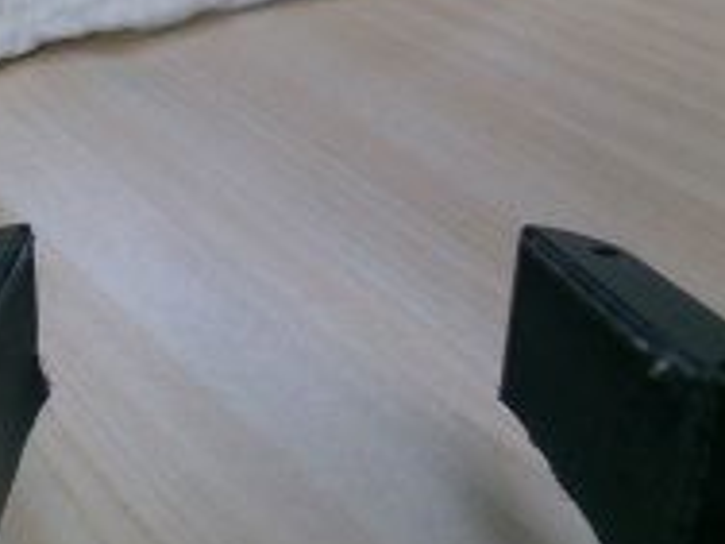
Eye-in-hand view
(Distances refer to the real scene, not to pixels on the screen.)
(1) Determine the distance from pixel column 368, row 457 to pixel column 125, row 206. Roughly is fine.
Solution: 7 cm.
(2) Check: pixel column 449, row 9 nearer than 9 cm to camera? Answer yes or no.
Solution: No.
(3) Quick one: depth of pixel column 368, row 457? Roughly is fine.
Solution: 13 cm.
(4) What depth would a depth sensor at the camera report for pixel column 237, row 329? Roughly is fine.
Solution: 14 cm.
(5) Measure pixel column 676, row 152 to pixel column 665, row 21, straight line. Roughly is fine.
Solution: 3 cm.
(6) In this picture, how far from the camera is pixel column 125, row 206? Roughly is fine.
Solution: 16 cm.
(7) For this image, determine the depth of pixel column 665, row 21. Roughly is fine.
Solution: 18 cm.
